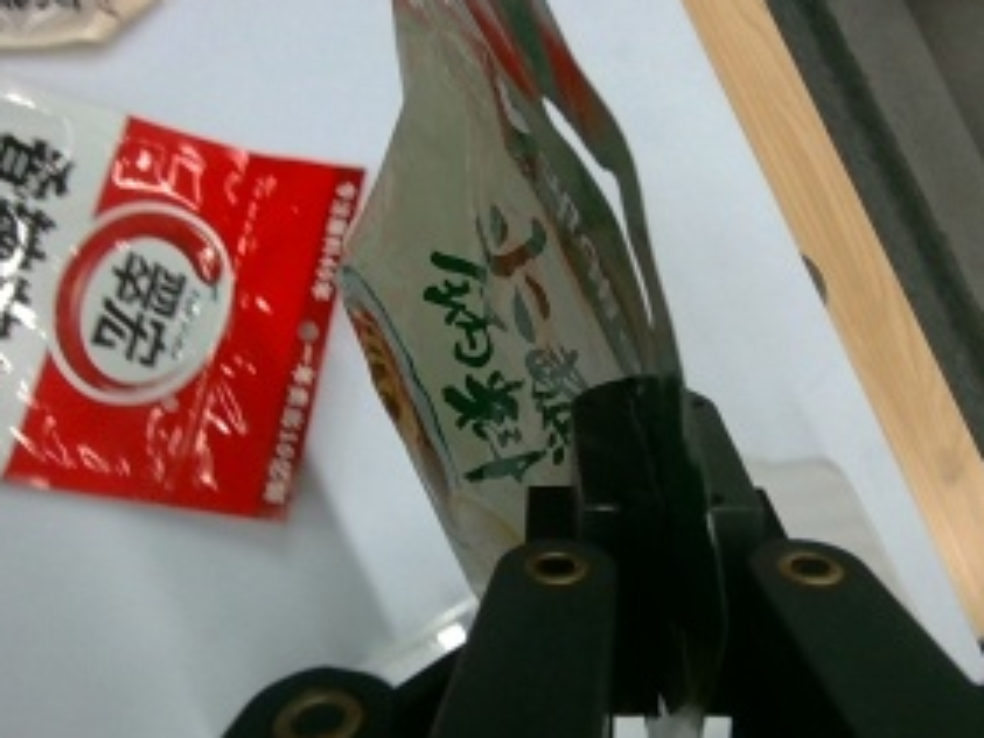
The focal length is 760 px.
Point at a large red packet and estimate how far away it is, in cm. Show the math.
Pixel: (82, 260)
Edges: (10, 477), (94, 108)
Apparent size = sqrt((94 - 10)^2 + (477 - 108)^2) = 378 px
Actual size ≈ 15.3 cm
Distance = focal length * actual size / apparent size = 760 * 15.3 / 378 = 30.8 cm
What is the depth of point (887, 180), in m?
1.39
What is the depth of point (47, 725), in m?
0.27
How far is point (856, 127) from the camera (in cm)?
138.2
